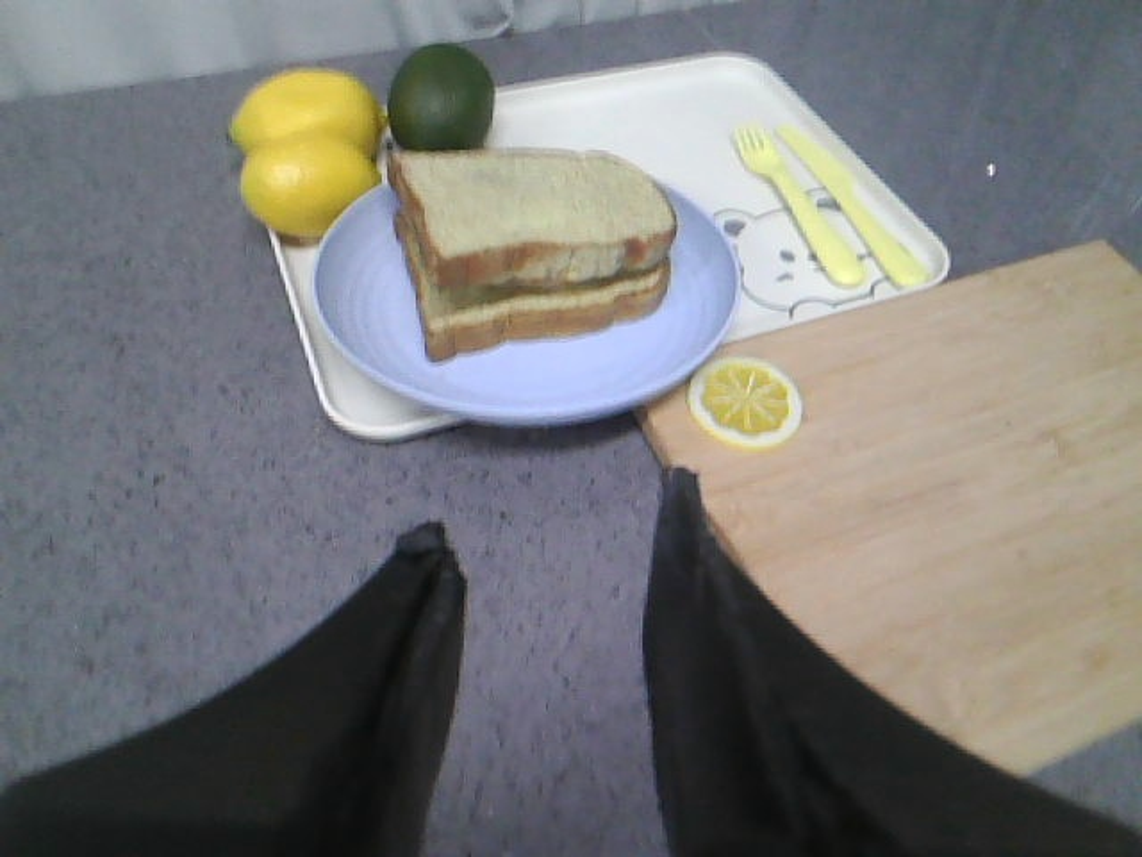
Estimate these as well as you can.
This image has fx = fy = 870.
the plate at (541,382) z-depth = 44 cm
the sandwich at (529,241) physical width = 15 cm
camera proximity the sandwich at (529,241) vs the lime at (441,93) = the sandwich
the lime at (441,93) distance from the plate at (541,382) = 20 cm
